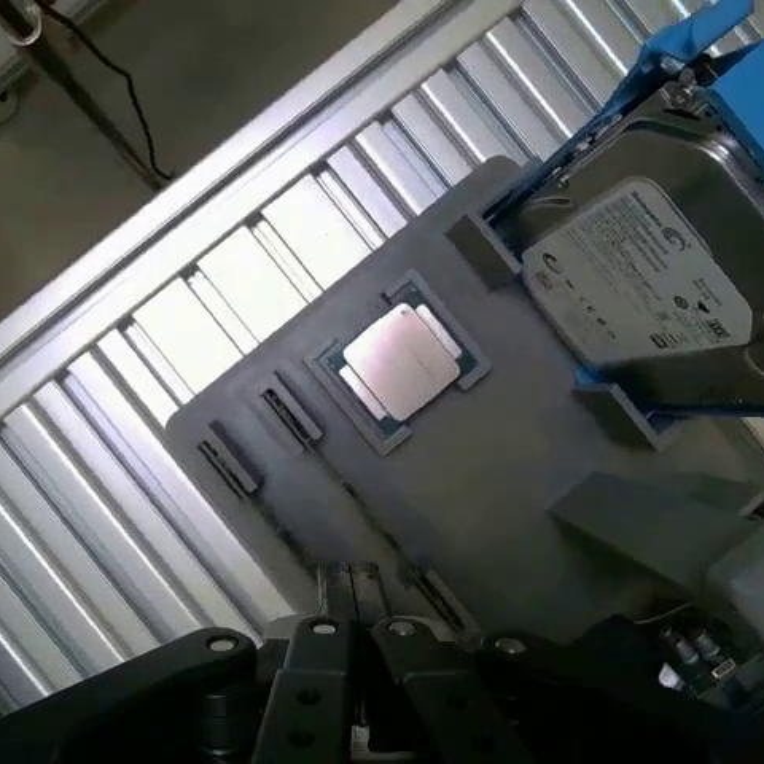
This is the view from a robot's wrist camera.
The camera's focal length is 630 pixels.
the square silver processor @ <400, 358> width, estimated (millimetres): 49
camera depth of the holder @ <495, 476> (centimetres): 29.0
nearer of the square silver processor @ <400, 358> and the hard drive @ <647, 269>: hard drive
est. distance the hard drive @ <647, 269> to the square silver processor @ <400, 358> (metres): 0.107
